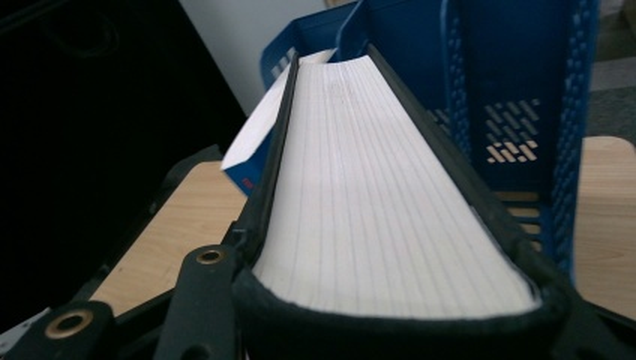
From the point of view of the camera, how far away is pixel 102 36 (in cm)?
138.0

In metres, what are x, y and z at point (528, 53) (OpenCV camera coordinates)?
(0.189, -0.113, 0.288)

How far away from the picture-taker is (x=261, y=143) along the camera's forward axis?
0.808ft

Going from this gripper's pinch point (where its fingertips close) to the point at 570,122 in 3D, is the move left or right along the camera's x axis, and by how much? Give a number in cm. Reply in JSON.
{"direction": "right", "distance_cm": 18.7}

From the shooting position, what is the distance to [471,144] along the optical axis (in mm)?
374

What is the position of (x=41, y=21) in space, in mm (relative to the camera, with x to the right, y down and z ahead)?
(-1031, -592, 1212)

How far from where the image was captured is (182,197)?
718mm

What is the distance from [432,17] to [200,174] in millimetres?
610

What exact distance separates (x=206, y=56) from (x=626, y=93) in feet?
5.656

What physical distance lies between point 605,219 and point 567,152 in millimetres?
153

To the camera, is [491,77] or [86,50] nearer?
[491,77]

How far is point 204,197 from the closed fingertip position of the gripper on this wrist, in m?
0.620

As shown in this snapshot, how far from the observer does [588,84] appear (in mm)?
204

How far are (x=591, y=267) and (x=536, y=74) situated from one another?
0.659ft

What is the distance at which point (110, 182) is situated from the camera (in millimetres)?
1528

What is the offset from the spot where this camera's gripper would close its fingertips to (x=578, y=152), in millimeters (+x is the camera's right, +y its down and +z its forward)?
(174, -26, 113)

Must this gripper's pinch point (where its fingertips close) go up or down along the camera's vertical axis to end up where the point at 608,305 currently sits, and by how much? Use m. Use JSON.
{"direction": "down", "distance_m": 0.109}

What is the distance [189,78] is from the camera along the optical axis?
152.2cm

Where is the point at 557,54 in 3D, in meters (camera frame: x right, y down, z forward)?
(0.209, -0.109, 0.281)

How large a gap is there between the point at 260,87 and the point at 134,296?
1.487 metres

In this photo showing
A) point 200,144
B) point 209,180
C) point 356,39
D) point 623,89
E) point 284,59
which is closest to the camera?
point 356,39

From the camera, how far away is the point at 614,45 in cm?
138.8

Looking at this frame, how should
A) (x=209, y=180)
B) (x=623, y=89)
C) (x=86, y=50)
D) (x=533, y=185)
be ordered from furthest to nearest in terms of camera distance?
(x=86, y=50)
(x=623, y=89)
(x=209, y=180)
(x=533, y=185)

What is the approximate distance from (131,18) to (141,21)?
165mm

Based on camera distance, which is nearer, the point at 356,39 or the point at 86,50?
the point at 356,39

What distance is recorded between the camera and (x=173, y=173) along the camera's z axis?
1.941 meters
